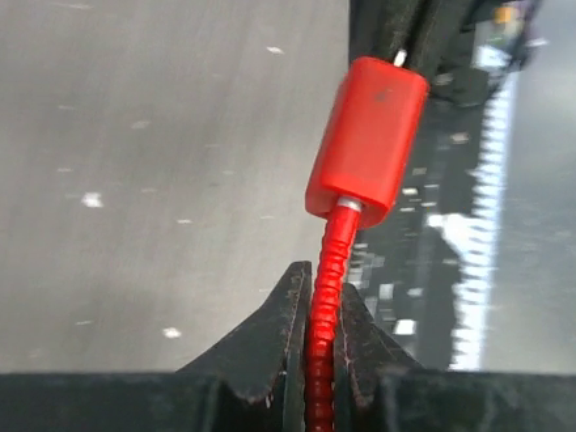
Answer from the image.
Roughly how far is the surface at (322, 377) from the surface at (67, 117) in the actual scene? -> About 32.7 centimeters
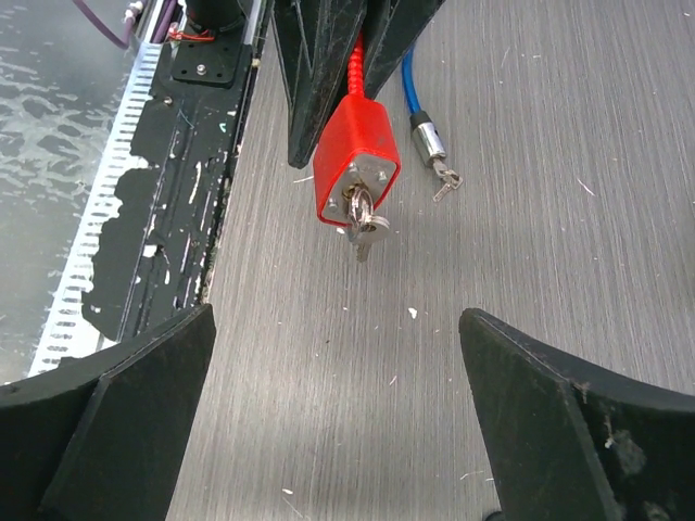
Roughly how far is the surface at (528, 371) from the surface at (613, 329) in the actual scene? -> About 37.6 centimeters
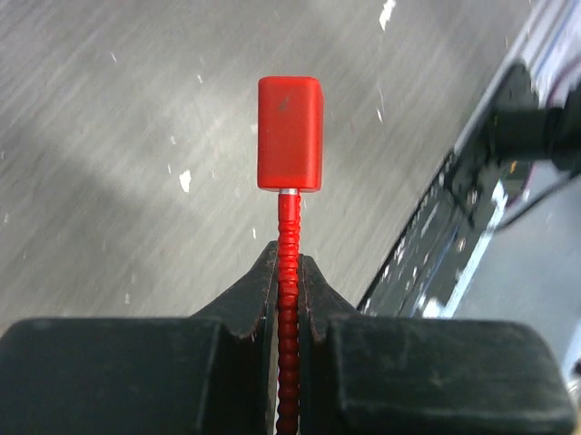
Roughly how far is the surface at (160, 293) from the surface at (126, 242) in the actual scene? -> About 4.0 centimeters
